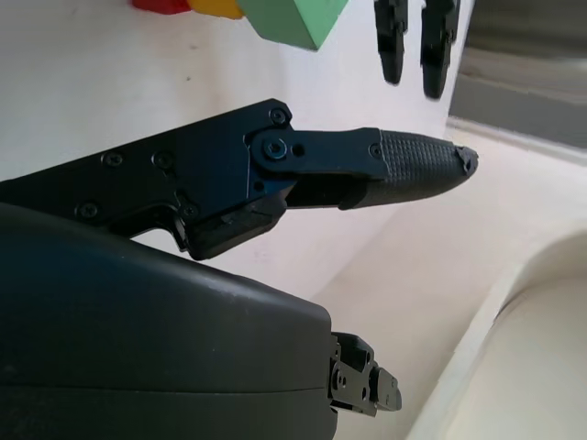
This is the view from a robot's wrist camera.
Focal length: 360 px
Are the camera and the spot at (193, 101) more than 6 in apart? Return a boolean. true
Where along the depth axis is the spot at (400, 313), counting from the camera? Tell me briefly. The camera depth at the spot at (400, 313) is 36.2 in.
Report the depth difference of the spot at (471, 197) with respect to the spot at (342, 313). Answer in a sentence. With the spot at (342, 313) set to zero depth, the spot at (471, 197) sits at 10.3 in.
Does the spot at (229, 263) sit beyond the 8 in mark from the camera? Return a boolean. true
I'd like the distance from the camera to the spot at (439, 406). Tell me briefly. The spot at (439, 406) sits 23.6 in from the camera.
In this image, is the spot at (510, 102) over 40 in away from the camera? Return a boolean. true
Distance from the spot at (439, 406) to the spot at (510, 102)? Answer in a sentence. A straight line from the spot at (510, 102) to the spot at (439, 406) would be 65.7 in long.
